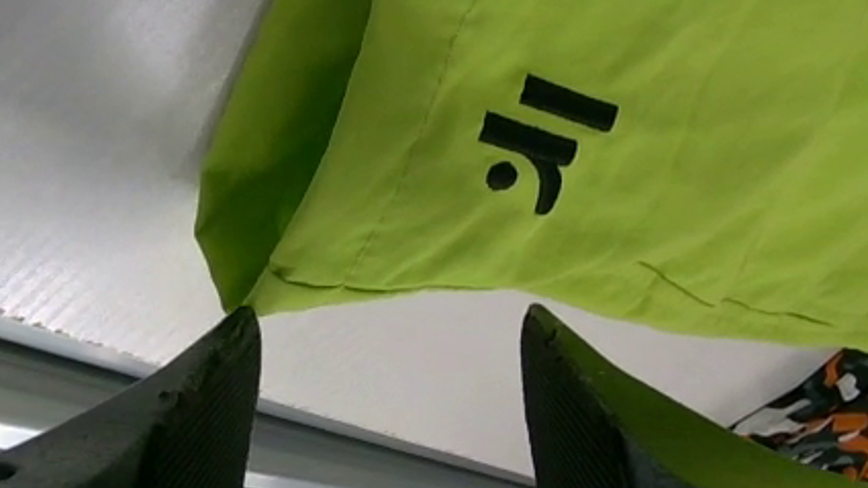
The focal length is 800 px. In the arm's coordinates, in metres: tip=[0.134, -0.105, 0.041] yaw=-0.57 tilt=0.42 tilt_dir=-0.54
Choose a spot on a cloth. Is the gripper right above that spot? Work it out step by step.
Cloth: pixel (656, 19)
Where the gripper would land: (356, 260)
Offset right in the image ≈ 0.073 m
Offset up in the image ≈ 0.024 m
Image right, in the arm's axes = (cos(yaw), sin(yaw)) = (cos(-0.57), sin(-0.57)) = (0.842, -0.540)
Image up, in the arm's axes = (-sin(yaw), cos(yaw)) = (0.540, 0.842)
Move = offset right · image right + offset up · image up = 0.073 · (0.842, -0.540) + 0.024 · (0.540, 0.842) = (0.074, -0.019) m
Target = tip + move = (0.134, -0.105) + (0.074, -0.019) = (0.208, -0.124) m
Length of the move = √(0.074² + (-0.019)²) = 0.076 m
Lined up (within 0.02 m)? 0.076 ≥ 0.02, so no
